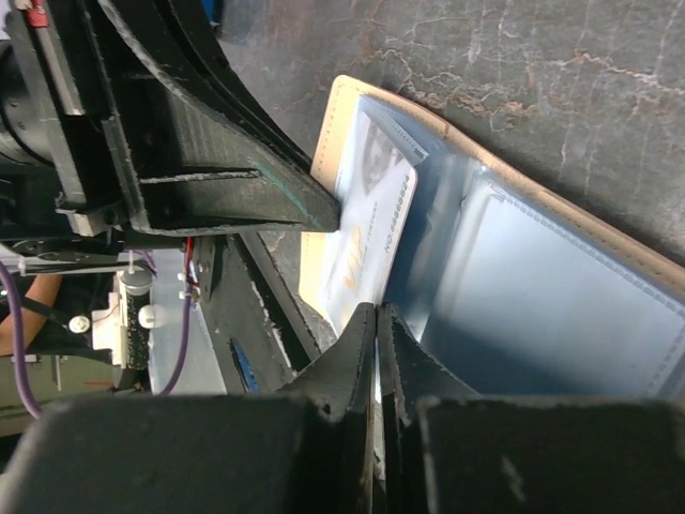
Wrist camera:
Input: How much larger is the depth of the surface at (350,324) than that of the surface at (91,434)? No need to be exact.
Output: 3 inches.
Input: Give me the direct distance from the surface at (127,47) to the surface at (288,295). No need to be exact.
Output: 6 inches.
Input: distance camera the surface at (127,47)
No need to be exact.
Output: 7 inches.
Input: Compare the surface at (2,267) with the surface at (185,70): which one is closer to the camera?
Output: The surface at (185,70).
Input: Tell me the distance between the surface at (276,382) and the surface at (91,434). No need to be exact.
Output: 10 inches.
